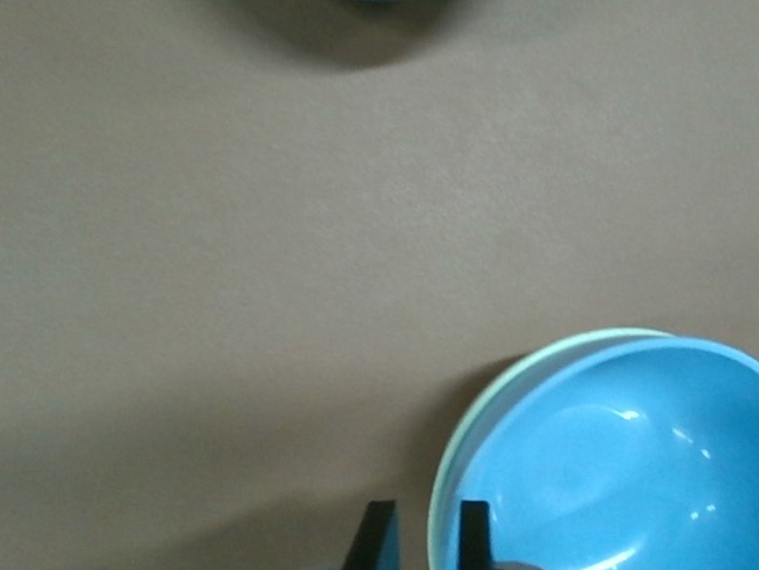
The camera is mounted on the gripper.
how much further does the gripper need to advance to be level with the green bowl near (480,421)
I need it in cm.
The green bowl near (480,421) is 3.6cm ahead.
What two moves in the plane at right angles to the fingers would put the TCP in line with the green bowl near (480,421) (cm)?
Needs 1.4cm to the right and 2.1cm up to point at the green bowl near (480,421).
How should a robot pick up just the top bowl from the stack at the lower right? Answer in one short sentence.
Pinch only the top bowl's rim and lift it straight up, so the bowl beneath stays put.
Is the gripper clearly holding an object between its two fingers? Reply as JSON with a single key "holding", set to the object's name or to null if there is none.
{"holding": null}
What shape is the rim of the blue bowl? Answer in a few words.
Round, like a circle
